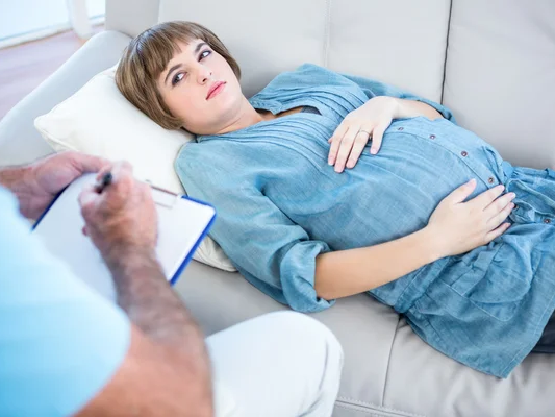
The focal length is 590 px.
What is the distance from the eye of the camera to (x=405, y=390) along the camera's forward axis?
1049 millimetres

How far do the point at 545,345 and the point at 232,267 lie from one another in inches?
24.3

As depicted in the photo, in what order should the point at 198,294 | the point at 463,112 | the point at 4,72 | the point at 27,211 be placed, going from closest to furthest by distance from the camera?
the point at 27,211, the point at 198,294, the point at 463,112, the point at 4,72

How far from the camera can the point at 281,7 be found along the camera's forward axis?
60.1 inches

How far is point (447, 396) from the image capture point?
1032mm

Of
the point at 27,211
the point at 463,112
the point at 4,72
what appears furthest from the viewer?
the point at 4,72

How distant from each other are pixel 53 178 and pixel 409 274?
0.67 m

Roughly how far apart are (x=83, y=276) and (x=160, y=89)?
0.58 metres

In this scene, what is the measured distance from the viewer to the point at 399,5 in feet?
4.79

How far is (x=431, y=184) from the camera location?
118cm

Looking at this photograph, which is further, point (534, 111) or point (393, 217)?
point (534, 111)

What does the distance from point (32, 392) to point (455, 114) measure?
121 centimetres

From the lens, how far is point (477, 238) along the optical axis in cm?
113

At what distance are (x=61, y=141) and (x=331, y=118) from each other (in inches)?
23.5

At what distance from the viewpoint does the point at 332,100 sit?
1.40 metres

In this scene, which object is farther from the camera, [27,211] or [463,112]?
[463,112]

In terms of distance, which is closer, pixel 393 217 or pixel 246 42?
pixel 393 217

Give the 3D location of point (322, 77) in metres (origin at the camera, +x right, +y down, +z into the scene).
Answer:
(0.11, -0.32, 1.46)

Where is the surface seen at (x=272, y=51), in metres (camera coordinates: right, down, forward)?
(-0.01, -0.41, 1.55)

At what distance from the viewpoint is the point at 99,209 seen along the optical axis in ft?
2.61

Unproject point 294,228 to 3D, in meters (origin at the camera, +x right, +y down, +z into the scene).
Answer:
(0.03, 0.04, 1.15)

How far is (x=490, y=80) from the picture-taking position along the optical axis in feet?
4.64

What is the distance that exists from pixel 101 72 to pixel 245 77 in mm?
370
